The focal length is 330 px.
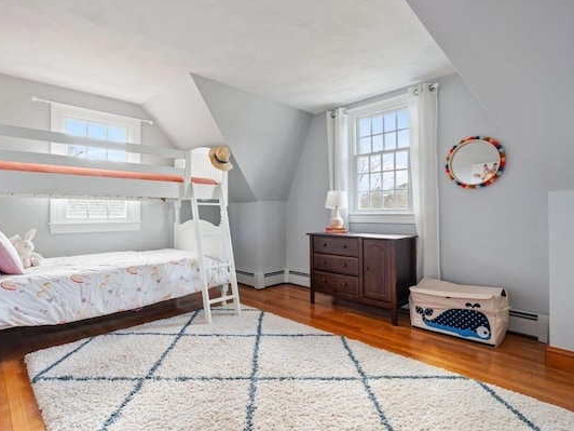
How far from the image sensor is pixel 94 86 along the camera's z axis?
3.63 meters

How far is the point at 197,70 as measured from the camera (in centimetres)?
317

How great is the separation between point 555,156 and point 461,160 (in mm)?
1093

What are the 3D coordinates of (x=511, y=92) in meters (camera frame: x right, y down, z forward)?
(1.27, -0.70, 1.90)

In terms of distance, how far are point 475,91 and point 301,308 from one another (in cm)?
256

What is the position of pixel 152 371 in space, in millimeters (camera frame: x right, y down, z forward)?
(-861, 993, 2117)

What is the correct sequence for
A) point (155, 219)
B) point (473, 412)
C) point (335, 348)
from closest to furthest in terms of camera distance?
point (473, 412) → point (335, 348) → point (155, 219)

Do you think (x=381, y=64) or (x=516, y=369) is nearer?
(x=516, y=369)

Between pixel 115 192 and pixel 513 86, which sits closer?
pixel 513 86

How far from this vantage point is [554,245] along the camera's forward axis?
224 centimetres

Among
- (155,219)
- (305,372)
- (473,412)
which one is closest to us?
(473,412)

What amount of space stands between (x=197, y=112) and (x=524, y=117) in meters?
2.99

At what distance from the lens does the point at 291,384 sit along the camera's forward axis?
6.48 ft

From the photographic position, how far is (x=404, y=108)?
3627 millimetres

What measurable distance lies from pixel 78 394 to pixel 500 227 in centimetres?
336

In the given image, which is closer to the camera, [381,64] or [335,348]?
[335,348]

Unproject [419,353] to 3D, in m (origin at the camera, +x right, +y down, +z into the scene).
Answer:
(0.96, 1.01, 2.46)

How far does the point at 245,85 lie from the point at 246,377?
2795 mm

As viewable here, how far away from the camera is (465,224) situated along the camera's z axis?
10.3 ft

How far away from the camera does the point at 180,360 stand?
89.3 inches

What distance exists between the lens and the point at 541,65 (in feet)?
5.60

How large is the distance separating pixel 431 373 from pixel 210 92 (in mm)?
3129

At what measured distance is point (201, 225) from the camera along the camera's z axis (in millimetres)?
3680
